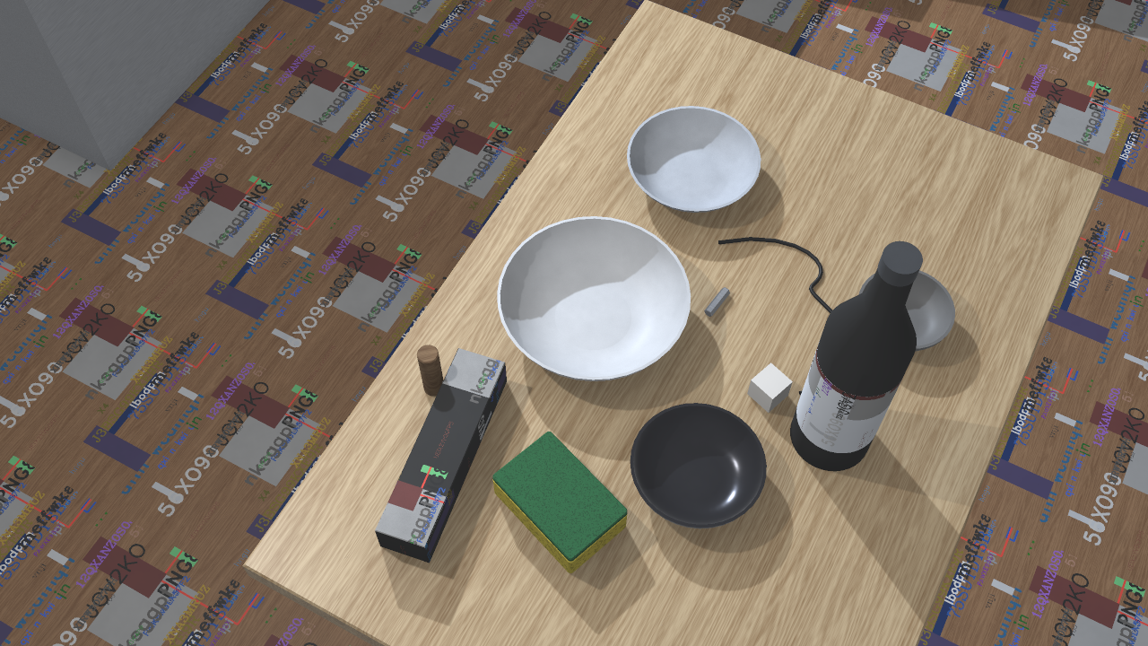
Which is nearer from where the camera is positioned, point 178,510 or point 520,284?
point 520,284

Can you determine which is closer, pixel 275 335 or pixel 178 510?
pixel 178 510

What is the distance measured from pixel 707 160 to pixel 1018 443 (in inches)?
40.21

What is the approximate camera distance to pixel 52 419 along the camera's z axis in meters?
2.096

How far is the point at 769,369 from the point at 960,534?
0.230m

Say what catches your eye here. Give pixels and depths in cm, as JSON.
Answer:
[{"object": "cylinder", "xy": [430, 369], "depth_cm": 115.3}, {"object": "bowl", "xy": [698, 466], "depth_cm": 115.8}]

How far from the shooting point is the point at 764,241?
1.295m

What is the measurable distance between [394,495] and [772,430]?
364mm

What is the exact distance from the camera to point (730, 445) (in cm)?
116.3

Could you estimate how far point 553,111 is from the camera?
8.050 ft

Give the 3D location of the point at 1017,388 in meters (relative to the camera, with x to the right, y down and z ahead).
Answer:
(0.434, 0.064, 1.208)

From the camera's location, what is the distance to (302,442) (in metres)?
2.075

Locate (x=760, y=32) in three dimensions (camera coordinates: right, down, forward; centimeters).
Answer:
(38.7, -60.4, 256.7)

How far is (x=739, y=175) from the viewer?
1.328m

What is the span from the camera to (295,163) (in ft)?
7.819

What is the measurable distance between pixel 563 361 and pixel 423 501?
20.5 cm

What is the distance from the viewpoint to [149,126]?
2.417m
